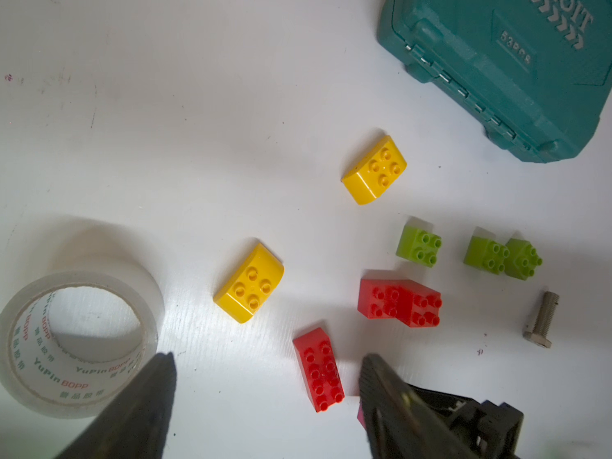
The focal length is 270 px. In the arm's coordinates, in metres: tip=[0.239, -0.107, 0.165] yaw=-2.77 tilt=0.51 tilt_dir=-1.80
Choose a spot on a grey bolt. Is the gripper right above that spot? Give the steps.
Grey bolt: pixel (539, 319)
Where the gripper would land: (216, 263)
Error right in the picture ≈ 0.396 m
Error up in the picture ≈ -0.088 m
Picture right, in the arm's axes = (cos(yaw), sin(yaw)) = (cos(-2.77), sin(-2.77)) = (-0.932, -0.363)
Picture up, in the arm's axes = (-sin(yaw), cos(yaw)) = (0.363, -0.932)
Move = error right × picture right + error up × picture up = 0.396 × (-0.932, -0.363) + (-0.088) × (0.363, -0.932) = (-0.401, -0.062) m
Goal = tip + move = (0.239, -0.107) + (-0.401, -0.062) = (-0.162, -0.169) m
Length of the move = √((-0.401)² + (-0.062)²) = 0.406 m
Lined up (within 0.02 m)? 0.406 ≥ 0.02, so no
